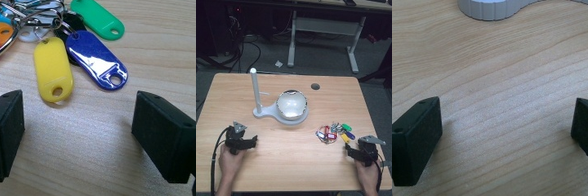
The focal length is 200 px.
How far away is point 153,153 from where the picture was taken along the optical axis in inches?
3.29

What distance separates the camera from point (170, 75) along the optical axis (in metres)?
0.14

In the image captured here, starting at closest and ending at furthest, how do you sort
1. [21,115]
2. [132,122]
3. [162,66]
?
[21,115] < [132,122] < [162,66]

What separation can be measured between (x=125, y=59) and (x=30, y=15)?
0.232ft

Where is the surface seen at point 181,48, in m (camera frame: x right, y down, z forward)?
(0.057, -0.035, 0.151)

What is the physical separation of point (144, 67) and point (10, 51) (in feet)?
0.30

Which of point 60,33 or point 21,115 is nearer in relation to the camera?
point 21,115

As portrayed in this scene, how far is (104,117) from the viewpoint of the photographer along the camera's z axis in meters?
0.12

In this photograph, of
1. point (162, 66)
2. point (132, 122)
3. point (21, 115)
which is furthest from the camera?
point (162, 66)

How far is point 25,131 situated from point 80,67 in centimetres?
5.3

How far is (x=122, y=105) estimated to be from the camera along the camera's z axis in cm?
12.1

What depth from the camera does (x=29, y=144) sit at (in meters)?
0.10

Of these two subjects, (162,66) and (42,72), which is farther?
(162,66)

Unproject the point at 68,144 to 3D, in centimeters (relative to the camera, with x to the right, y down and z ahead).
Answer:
(-1.6, 2.5, 10.4)

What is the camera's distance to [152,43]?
14.8cm

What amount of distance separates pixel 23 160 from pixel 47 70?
0.05 meters

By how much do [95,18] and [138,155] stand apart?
100 millimetres

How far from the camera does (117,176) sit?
0.10m

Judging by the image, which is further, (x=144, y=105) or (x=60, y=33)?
(x=60, y=33)

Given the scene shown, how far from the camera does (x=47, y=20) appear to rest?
0.13 metres

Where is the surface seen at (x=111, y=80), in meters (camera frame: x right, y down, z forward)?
(0.008, -0.011, 0.126)

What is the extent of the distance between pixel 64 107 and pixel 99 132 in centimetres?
2.4

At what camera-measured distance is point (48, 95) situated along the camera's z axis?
11.0cm
